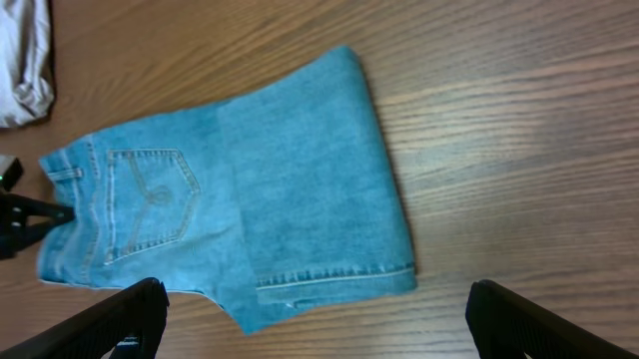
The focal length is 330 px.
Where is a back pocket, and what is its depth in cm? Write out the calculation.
Position in the image: (154, 188)
Edges: (152, 247), (154, 149)
Apparent span = √((154 − 152)² + (247 − 149)²) = 98 px
Real span ≈ 12.1 cm
Distance = focal length × real span / apparent span = 330 × 12.1 / 98 = 40.7 cm
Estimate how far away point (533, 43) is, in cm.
25.9
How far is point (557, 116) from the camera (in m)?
0.252
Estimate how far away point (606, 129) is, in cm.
23.9
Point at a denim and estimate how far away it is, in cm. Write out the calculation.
Position in the image: (232, 195)
Edges: (183, 110), (245, 332)
Apparent span = √((245 − 183)² + (332 − 110)²) = 230 px
Real span ≈ 26.6 cm
Distance = focal length × real span / apparent span = 330 × 26.6 / 230 = 38.2 cm
